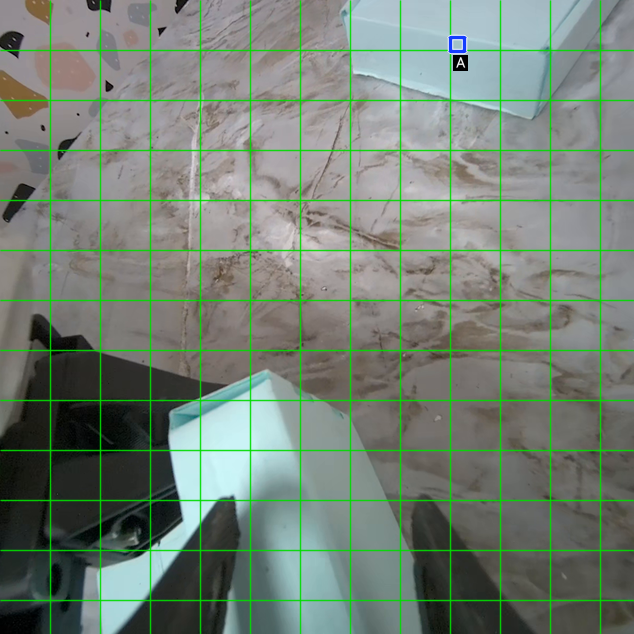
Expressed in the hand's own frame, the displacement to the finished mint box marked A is 8.3 cm right, 12.7 cm up and 19.9 cm forward.
